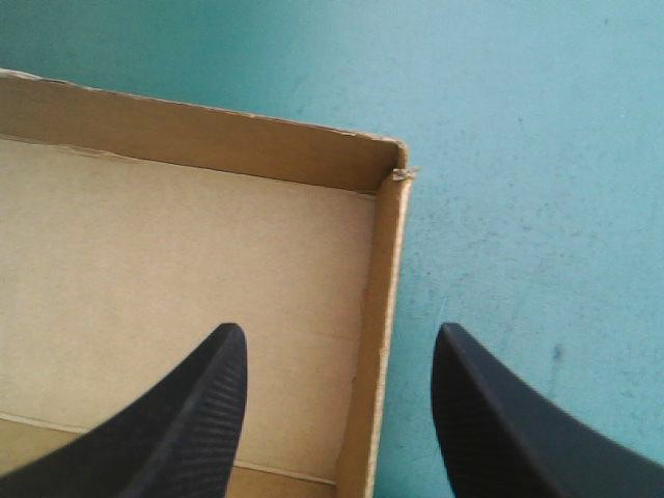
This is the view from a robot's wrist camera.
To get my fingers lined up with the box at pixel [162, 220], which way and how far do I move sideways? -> 11 cm to the left.
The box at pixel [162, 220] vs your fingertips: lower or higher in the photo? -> Higher.
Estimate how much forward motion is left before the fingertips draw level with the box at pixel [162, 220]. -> ~20 cm.
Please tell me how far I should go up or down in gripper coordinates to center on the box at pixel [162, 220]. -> 4 cm down.
